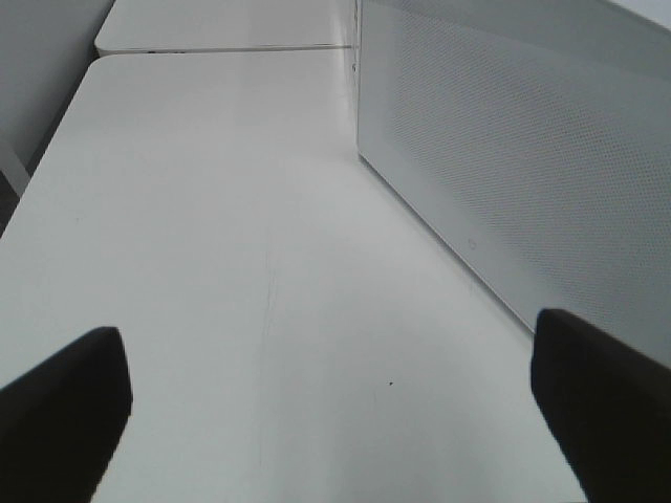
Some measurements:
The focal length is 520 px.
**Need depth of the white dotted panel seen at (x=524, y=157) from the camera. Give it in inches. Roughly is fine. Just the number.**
13

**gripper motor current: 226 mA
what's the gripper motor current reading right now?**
the gripper motor current is 226 mA.

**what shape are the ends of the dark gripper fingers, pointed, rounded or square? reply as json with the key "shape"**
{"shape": "rounded"}

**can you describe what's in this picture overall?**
a mostly bare, pale white surface fills the view, with a grey, finely textured panel standing along the right side. two dark gripper fingers poke in from the lower left and lower right. there's nothing obvious sitting on the surface to pick up.

